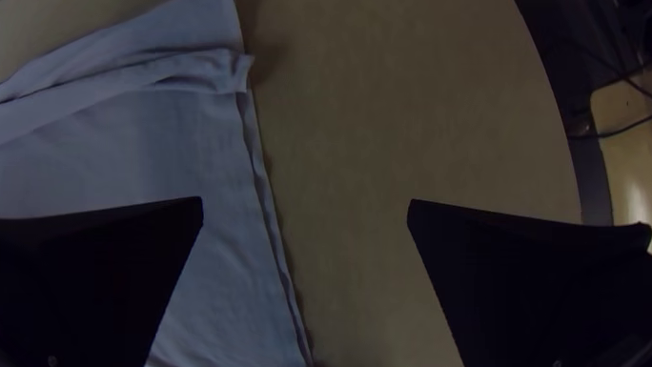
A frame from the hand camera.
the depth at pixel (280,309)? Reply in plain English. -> Looking through the camera, pixel (280,309) is about 26.1 centimeters away.
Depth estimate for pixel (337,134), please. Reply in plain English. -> Along the camera's viewing axis, pixel (337,134) is 27.2 centimeters out.
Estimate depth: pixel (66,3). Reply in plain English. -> By my estimate, pixel (66,3) is 26.6 centimeters from the camera.
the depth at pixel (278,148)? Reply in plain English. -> The depth of pixel (278,148) is 26.9 centimeters.
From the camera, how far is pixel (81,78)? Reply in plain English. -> Pixel (81,78) sits 25.1 centimeters from the camera.
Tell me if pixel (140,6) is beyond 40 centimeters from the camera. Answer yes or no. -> no
